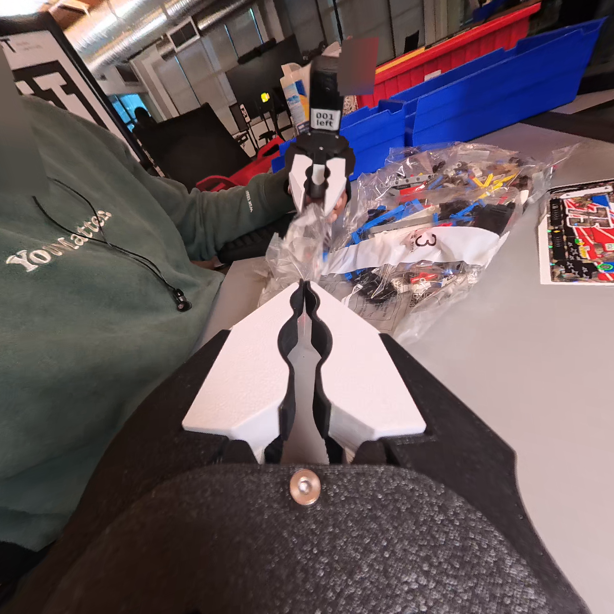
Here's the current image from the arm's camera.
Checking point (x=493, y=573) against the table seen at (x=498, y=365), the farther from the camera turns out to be the table seen at (x=498, y=365).
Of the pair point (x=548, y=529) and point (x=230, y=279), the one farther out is point (x=230, y=279).
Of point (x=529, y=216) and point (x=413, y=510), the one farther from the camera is point (x=529, y=216).
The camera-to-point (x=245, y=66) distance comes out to 439 cm.
